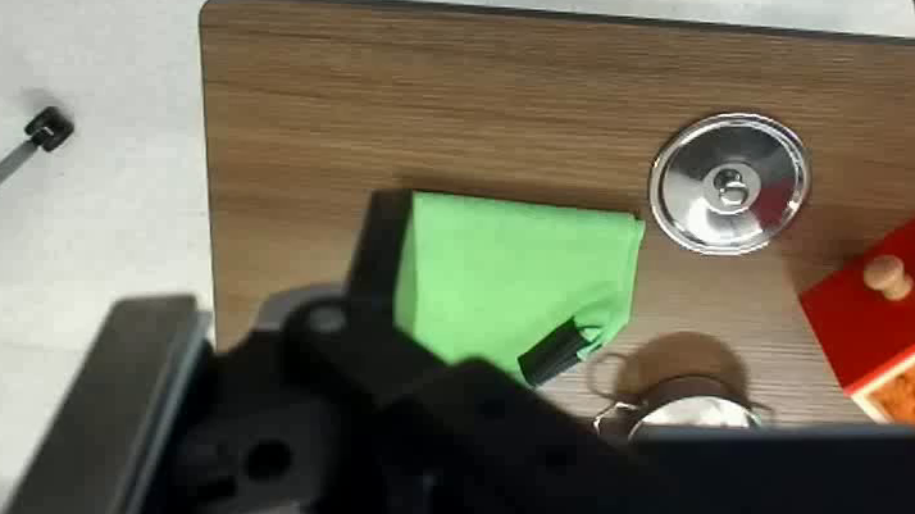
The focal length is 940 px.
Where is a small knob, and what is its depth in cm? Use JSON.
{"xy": [888, 278], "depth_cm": 56.6}
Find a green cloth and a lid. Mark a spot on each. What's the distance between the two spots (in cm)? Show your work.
Green cloth: at (511, 265), depth ≈ 58.5 cm
Lid: at (728, 185), depth ≈ 57.4 cm
Gap in the image plane ≈ 14.2 cm
Depth gap = 58.5 - 57.4 = 1.1 cm
Distance = √(gap in the image plane² + depth gap²) = √(14.2² + 1.1²) = 14.2 cm
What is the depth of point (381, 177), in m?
0.576
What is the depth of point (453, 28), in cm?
53.8
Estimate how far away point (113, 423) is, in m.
0.096
